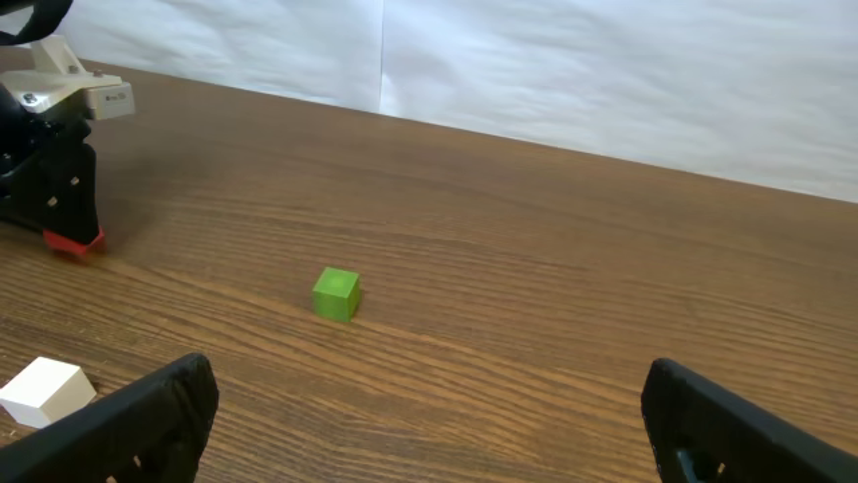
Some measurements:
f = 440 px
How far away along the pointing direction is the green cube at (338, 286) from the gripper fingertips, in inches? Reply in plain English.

Ignoring sideways offset, the green cube at (338, 286) is ahead of the fingertips along the approach axis by 8 in.

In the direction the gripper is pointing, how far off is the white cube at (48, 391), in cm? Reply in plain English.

The white cube at (48, 391) lies ahead of the gripper tips, along the gripper axis, by 9 cm.

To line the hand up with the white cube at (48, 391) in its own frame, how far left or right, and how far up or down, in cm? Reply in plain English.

In the tool frame, pointing the fingers straight at the white cube at (48, 391) calls for a shift of 20 cm left and 10 cm down.

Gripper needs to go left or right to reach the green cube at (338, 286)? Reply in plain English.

Horizontally, the green cube at (338, 286) is offset from the gripper to the left.

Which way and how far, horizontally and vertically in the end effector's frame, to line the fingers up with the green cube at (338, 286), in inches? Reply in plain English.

To center the green cube at (338, 286) on the tool axis, the gripper moves 3 in left and 4 in down.

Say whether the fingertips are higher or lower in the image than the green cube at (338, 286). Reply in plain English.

The fingertips are lower in the image.

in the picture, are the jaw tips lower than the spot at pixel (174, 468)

No.

